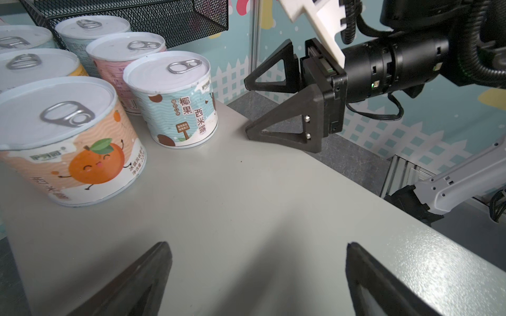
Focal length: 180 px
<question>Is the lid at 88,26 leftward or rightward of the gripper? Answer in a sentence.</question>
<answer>Measured against the claw, the lid at 88,26 lies left.</answer>
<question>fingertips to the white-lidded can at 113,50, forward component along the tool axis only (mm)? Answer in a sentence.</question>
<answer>Only counting the approach direction, the white-lidded can at 113,50 is forward of the fingertip plane by 147 mm.</answer>
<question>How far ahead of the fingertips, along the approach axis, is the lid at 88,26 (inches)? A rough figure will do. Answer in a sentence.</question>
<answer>The approach depth from the fingertips to the lid at 88,26 is about 8 in.</answer>
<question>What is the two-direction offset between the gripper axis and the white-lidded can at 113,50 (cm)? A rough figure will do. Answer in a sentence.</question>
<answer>In the tool frame, pointing the fingers straight at the white-lidded can at 113,50 calls for a shift of 15 cm to the left and 9 cm up.</answer>
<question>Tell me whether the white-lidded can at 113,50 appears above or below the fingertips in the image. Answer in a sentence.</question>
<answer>The white-lidded can at 113,50 appears above the fingertips in the image.</answer>
